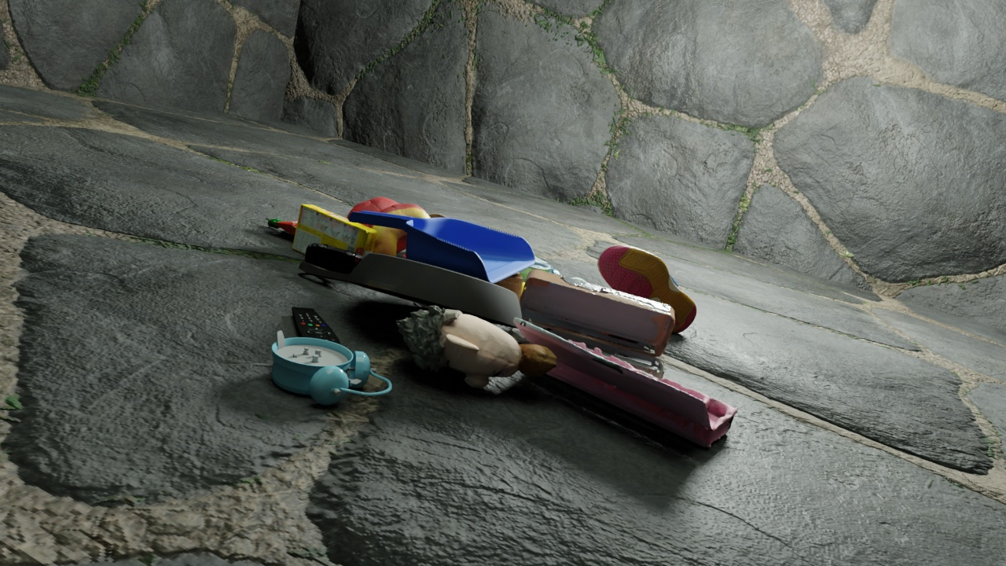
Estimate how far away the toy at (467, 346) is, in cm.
77.7
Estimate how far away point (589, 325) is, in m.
0.950
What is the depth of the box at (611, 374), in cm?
81.3
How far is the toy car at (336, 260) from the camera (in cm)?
106.4
